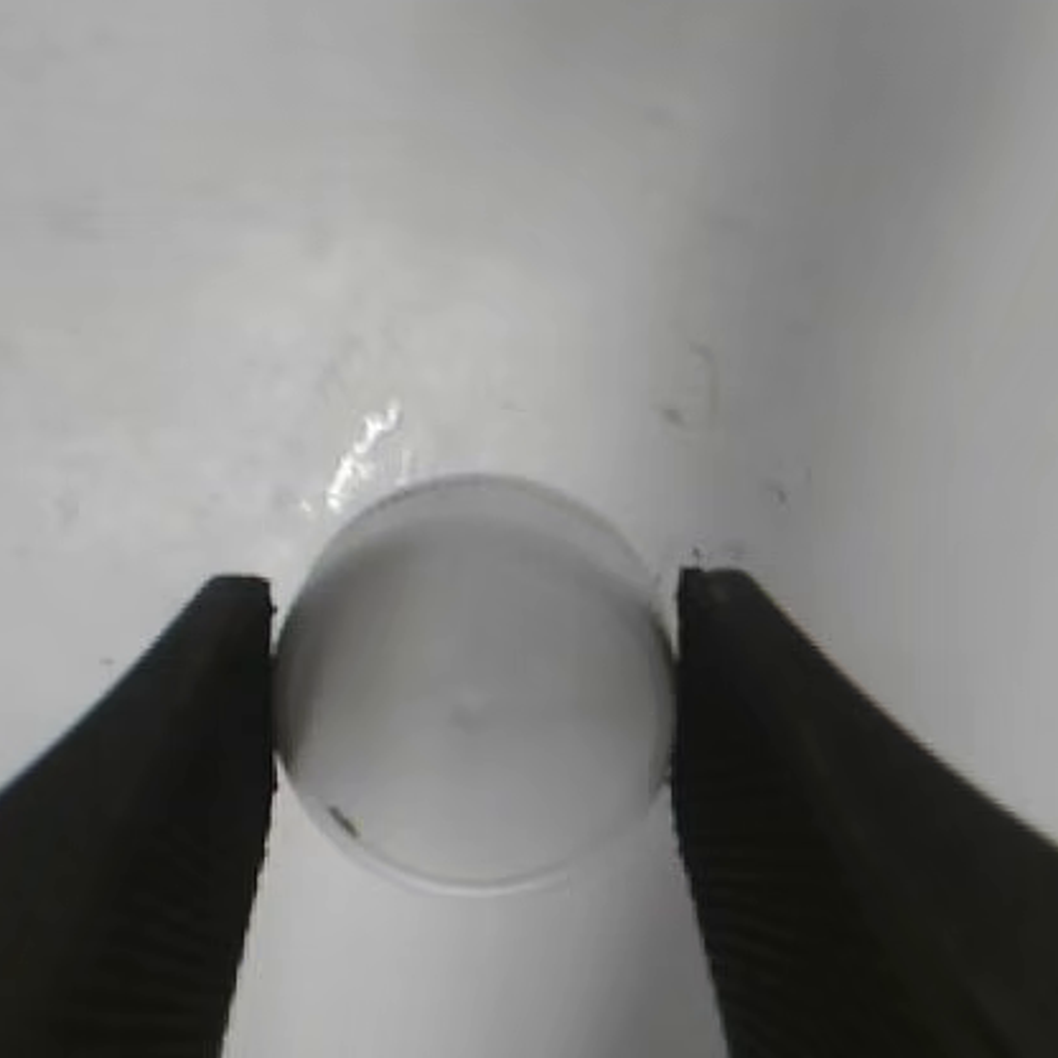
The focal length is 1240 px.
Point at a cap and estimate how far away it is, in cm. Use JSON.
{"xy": [469, 682], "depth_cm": 11.1}
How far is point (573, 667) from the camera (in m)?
0.111
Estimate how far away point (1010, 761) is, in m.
0.280
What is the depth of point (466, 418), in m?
0.259
